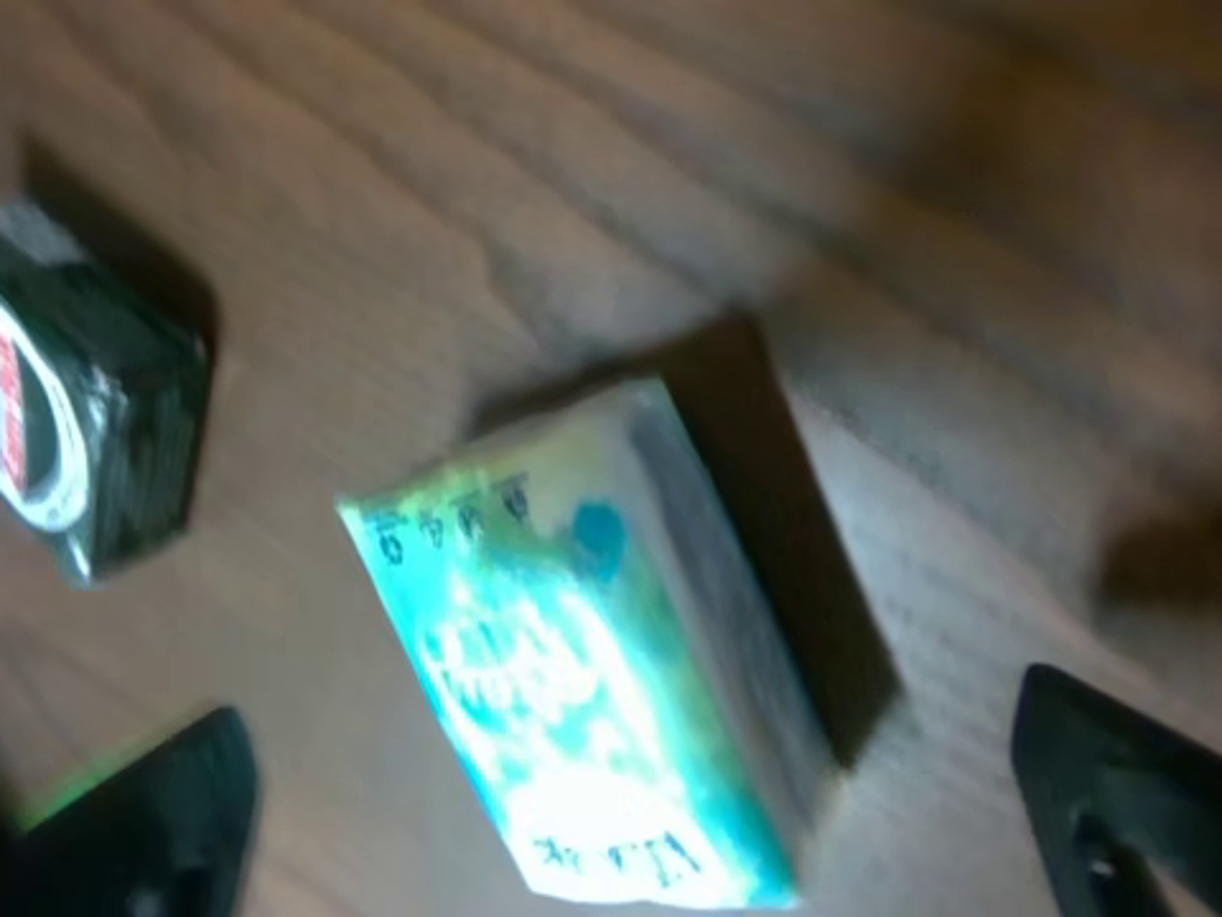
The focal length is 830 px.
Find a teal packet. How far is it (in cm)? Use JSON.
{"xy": [553, 556], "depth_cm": 10.7}
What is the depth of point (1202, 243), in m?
0.086
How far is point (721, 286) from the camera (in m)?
0.114
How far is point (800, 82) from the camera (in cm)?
9.9
